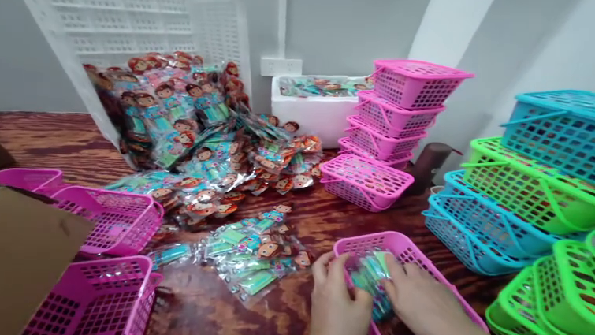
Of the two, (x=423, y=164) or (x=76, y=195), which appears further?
(x=423, y=164)

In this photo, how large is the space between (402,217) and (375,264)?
0.805 ft

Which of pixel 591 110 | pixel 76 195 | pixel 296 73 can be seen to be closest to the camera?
pixel 591 110

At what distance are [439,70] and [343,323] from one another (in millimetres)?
619

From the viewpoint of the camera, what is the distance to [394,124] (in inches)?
23.37

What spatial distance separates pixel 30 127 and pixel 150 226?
0.969m

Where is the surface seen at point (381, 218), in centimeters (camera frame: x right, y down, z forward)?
(20.8, 16.7, 61.2)

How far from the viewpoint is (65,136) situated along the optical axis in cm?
91.6

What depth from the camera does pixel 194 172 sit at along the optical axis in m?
0.640

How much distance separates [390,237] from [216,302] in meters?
0.331

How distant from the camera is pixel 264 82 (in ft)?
3.723

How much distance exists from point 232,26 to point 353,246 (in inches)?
31.28

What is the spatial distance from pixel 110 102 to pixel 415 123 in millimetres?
735

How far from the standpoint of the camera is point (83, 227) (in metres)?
0.334

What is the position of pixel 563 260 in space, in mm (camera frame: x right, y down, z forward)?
(324, 150, 306)

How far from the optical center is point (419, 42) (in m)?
0.955

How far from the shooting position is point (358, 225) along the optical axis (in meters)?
0.582

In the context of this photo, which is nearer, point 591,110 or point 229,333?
point 591,110

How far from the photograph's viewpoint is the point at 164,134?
0.649m

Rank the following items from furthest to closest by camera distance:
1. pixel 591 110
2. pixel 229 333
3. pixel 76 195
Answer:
pixel 76 195
pixel 229 333
pixel 591 110

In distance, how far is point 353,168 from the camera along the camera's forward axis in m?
0.632

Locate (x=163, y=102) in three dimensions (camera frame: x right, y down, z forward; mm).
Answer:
(-365, -236, 662)
